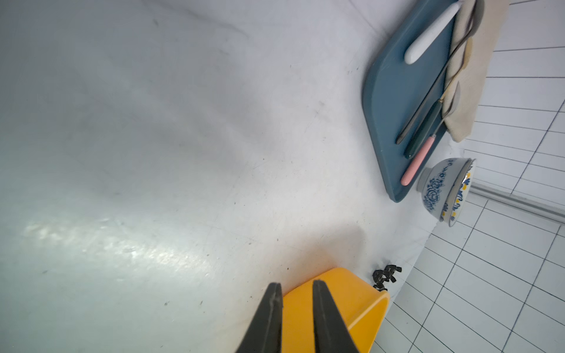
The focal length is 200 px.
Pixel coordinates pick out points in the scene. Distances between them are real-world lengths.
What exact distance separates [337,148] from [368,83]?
0.058 metres

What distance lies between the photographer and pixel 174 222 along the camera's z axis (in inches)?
4.40

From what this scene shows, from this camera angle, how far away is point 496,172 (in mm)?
586

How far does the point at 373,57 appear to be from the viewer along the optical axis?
0.567ft

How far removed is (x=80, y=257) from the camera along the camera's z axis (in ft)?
0.294

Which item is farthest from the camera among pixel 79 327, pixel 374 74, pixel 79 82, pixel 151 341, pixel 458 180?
pixel 458 180

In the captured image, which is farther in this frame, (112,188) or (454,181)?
(454,181)

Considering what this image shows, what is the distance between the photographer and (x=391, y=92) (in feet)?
0.678

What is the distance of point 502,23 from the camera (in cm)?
28.1

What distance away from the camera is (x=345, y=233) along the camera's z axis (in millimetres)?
266

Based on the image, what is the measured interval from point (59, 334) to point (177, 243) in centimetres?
6.1

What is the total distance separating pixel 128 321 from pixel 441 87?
40.7cm

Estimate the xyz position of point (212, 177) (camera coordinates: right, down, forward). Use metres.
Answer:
(-0.045, 0.001, 0.117)

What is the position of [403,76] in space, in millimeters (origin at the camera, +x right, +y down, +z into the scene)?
(121, -99, 209)

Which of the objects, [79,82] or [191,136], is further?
[191,136]

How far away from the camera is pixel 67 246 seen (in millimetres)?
85

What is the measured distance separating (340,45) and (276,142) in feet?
0.268
